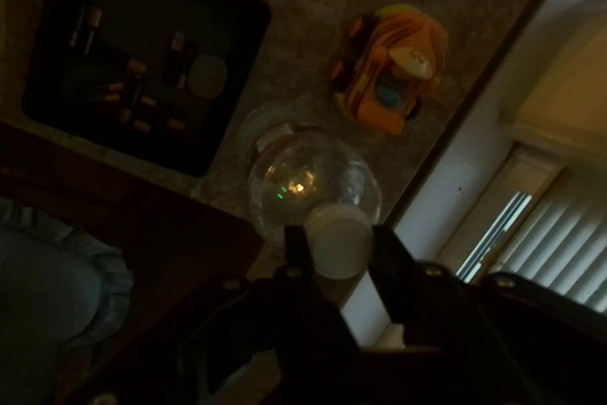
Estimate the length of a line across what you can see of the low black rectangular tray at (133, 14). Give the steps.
Real size: about 17.4 cm
Edge pixels: (41, 18), (241, 92)
Size in the image = sqrt((241 - 41)^2 + (92 - 18)^2) = 213 px
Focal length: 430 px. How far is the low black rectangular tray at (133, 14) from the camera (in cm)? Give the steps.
Depth = focal length * real size / size in the image = 430 * 17.4 / 213 = 35.1 cm
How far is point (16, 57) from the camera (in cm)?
39.9
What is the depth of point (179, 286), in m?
1.169
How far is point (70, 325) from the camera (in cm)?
64.0
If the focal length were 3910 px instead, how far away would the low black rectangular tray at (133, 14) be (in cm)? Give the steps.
Depth = focal length * real size / size in the image = 3910 * 17.4 / 213 = 319.4 cm
